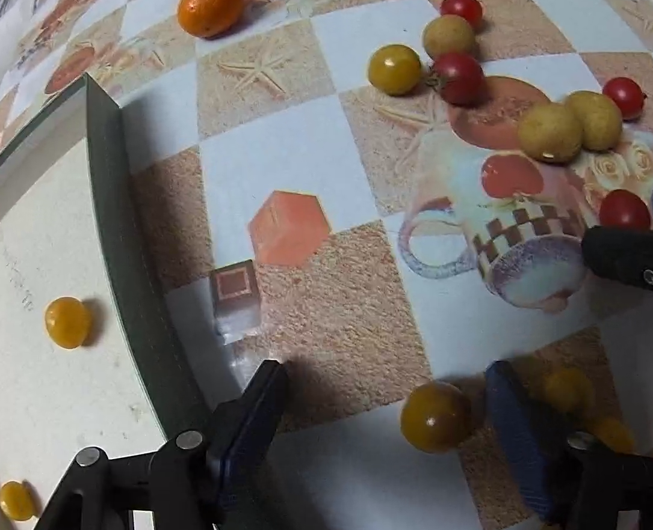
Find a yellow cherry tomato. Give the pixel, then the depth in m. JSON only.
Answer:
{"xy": [436, 416], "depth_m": 0.098}

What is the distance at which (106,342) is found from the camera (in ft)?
0.45

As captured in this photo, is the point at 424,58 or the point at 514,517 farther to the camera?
the point at 424,58

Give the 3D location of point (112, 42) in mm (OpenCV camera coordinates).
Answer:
(-165, -160, 204)

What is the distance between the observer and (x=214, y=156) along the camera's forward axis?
0.509 feet

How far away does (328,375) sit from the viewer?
12.4 cm

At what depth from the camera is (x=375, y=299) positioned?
12.8 centimetres

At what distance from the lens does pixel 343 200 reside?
139 mm

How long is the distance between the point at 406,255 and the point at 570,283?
0.209 ft

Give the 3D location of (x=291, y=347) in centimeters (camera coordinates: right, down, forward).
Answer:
(-1.3, 2.9, 12.9)

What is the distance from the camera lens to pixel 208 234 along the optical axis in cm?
14.6

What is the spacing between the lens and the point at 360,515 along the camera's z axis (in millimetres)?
110

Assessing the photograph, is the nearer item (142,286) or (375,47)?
(142,286)

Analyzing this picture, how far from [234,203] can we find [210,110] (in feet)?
0.18

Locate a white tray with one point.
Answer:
(20, 401)

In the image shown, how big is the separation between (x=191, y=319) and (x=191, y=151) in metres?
0.08

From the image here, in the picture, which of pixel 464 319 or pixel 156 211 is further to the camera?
pixel 156 211

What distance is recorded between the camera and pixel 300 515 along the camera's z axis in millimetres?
113

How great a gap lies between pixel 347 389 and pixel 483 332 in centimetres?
5.1
